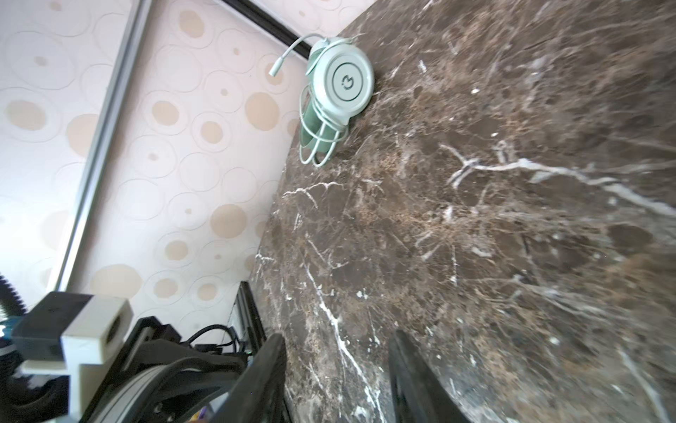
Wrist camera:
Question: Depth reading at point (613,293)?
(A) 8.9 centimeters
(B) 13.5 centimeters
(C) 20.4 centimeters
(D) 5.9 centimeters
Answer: B

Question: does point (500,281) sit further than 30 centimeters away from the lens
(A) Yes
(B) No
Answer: B

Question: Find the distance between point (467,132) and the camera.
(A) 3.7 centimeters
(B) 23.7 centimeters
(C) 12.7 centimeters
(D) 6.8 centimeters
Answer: B

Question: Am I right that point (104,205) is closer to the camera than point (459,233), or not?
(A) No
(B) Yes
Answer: A

